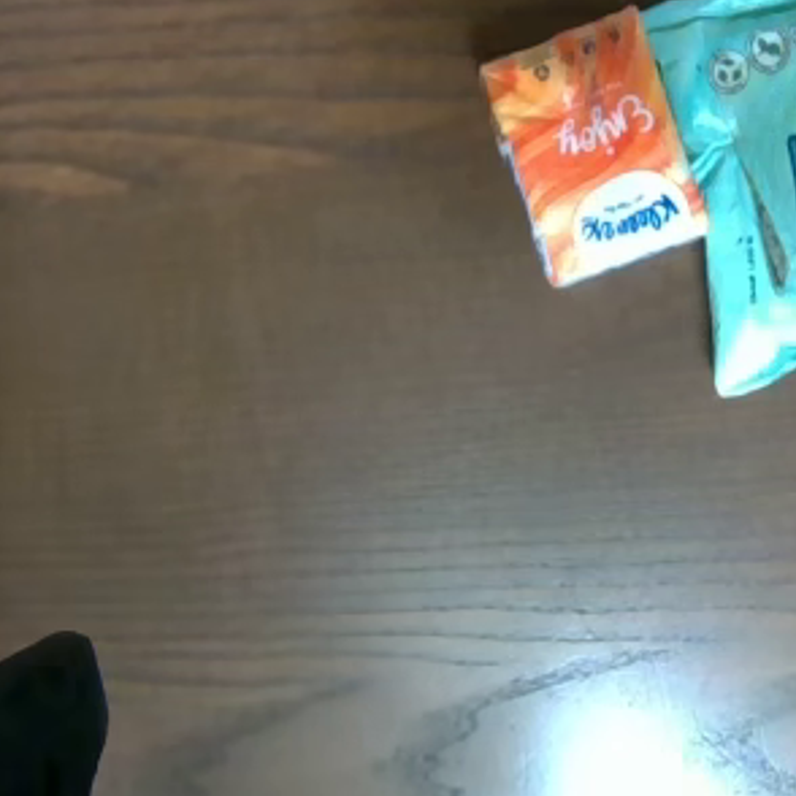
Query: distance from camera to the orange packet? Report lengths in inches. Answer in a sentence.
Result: The distance between the lens and the orange packet is 10.7 inches.
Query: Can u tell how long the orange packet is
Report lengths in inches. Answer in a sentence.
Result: The object referred to as the orange packet is roughly 2.9 inches long.
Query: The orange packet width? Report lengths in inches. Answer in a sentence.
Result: The width of the orange packet is 2.0 inches.
